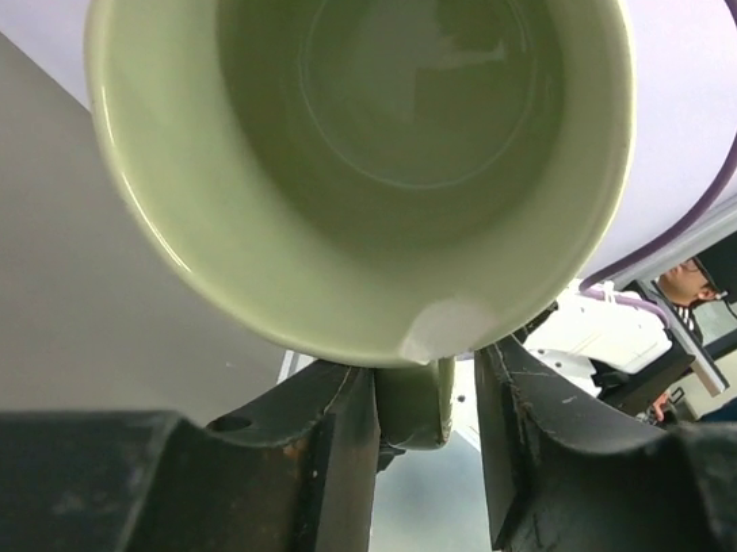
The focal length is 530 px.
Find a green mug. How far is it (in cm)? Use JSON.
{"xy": [365, 127], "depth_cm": 15.1}
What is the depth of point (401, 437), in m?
0.123
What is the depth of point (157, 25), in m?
0.093
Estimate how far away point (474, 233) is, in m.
0.130
